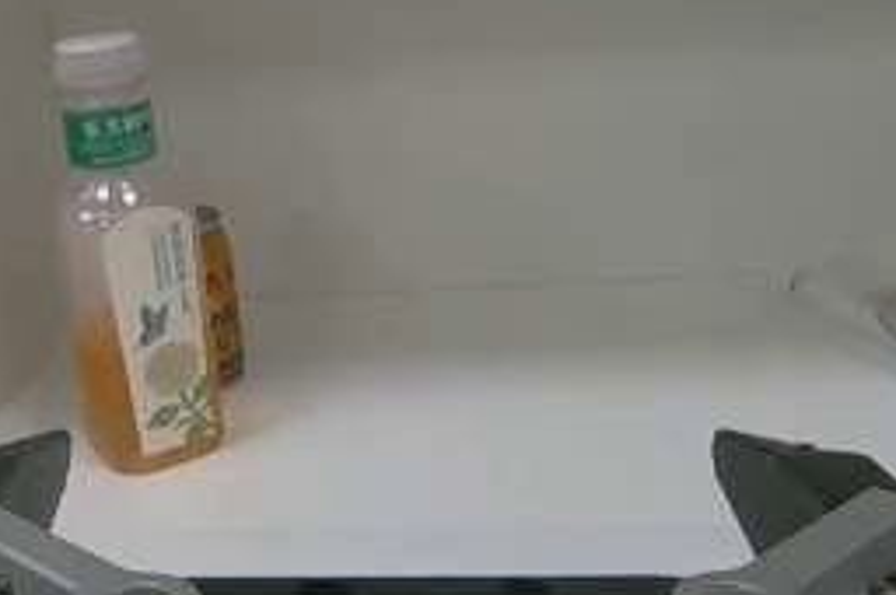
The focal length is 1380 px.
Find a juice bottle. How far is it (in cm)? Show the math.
Location: (127, 229)
Edges: (104, 37), (158, 467)
Apparent size = sqrt((158 - 104)^2 + (467 - 37)^2) = 433 px
True size: about 20.3 cm
Depth = focal length * true size / apparent size = 1380 * 20.3 / 433 = 64.7 cm
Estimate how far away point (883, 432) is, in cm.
61.6
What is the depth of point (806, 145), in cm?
78.7
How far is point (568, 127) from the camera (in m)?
0.81
